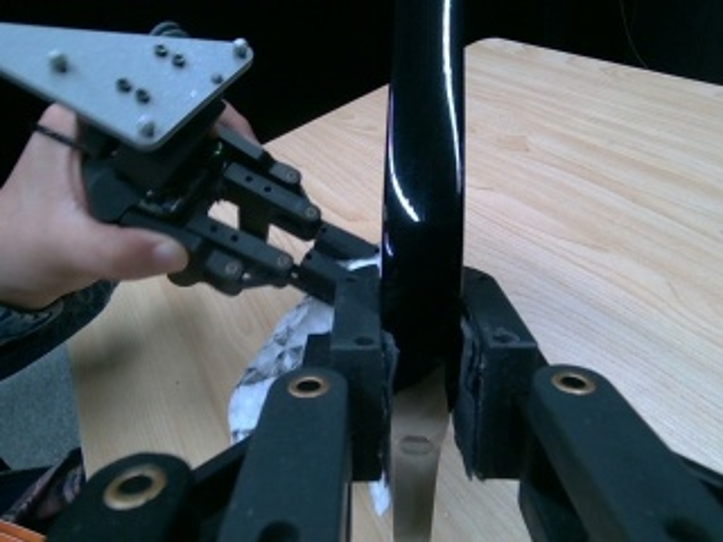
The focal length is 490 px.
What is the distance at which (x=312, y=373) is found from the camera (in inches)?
2.83

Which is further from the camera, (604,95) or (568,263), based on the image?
(604,95)

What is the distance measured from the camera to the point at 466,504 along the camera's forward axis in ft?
0.76

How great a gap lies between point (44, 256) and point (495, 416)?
21.3 cm

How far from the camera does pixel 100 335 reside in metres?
0.39

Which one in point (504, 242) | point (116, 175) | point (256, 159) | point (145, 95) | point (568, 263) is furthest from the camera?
point (504, 242)

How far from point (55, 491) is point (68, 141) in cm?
25.7

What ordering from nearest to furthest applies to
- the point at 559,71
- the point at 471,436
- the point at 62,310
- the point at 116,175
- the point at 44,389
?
the point at 471,436 → the point at 116,175 → the point at 62,310 → the point at 559,71 → the point at 44,389

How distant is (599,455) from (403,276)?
0.137ft

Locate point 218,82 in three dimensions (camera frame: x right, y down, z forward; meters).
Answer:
(-0.051, -0.068, 0.176)

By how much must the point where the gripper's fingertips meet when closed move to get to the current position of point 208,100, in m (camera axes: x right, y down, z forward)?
(-0.066, -0.067, 0.064)

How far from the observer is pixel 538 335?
0.960 feet

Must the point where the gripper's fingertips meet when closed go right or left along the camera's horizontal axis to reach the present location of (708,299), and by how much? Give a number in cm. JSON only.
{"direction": "right", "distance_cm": 19.3}

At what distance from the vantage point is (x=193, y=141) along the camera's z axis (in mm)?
201

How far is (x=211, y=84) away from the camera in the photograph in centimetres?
17.5

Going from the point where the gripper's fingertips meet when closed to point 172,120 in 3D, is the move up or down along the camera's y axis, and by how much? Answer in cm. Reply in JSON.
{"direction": "up", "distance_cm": 5.7}

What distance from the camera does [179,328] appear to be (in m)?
0.37

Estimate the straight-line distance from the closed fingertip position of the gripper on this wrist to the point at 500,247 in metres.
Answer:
0.26

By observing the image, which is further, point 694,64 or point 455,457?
point 694,64

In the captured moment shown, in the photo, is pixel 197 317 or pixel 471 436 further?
pixel 197 317

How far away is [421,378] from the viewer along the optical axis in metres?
0.09

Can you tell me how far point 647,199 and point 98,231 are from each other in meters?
0.35

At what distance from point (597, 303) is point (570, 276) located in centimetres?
2.8

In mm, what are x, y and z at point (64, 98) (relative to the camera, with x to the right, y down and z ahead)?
(-94, -55, 156)

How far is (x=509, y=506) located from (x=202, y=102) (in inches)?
8.54

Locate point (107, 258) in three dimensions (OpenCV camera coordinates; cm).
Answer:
(-10.3, -0.5, 20.1)

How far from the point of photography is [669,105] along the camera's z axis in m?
0.44
